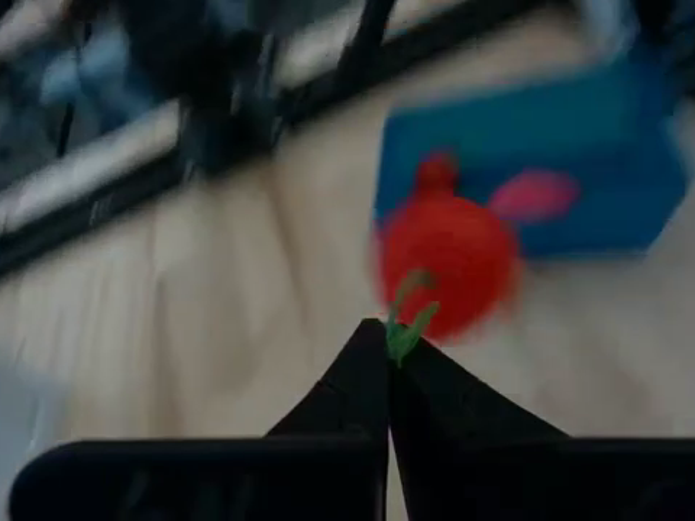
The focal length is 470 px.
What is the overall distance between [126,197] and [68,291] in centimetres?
13.2

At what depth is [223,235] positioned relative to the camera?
0.488 m

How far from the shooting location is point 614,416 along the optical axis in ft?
0.888

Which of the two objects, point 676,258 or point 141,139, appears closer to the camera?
point 676,258

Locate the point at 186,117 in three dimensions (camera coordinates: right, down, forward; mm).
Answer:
(-171, -151, 493)

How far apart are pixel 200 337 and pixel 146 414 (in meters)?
0.075

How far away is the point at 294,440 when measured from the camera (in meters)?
0.035

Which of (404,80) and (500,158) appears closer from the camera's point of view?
(500,158)

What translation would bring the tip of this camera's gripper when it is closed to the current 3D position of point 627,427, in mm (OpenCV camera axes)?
(151, 75, 156)

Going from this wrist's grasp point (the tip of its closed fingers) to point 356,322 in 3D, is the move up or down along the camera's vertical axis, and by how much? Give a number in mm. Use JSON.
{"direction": "down", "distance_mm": 28}

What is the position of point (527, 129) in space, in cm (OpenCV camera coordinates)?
(14.1, -10.2, 36.7)

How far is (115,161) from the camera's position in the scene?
0.645 metres

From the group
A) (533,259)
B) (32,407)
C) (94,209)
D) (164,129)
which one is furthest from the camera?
(164,129)

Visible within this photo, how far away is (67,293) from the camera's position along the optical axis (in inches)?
20.50

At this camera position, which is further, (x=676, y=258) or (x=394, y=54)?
(x=394, y=54)

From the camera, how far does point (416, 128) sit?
1.260ft

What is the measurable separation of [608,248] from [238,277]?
309 millimetres

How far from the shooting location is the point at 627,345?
0.292 m

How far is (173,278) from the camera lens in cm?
47.3

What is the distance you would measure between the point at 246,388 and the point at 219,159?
0.275 m

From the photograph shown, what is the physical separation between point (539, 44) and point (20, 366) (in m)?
0.640

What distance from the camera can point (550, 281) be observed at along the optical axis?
335 millimetres

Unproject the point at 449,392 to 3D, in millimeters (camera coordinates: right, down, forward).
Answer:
(15, 20, 70)

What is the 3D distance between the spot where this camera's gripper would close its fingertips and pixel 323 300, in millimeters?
286

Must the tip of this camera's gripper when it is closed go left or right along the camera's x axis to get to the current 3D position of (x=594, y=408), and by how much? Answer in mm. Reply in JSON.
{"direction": "right", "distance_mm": 137}

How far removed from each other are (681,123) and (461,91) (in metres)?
0.202

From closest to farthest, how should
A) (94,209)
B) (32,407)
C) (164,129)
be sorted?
(32,407), (94,209), (164,129)
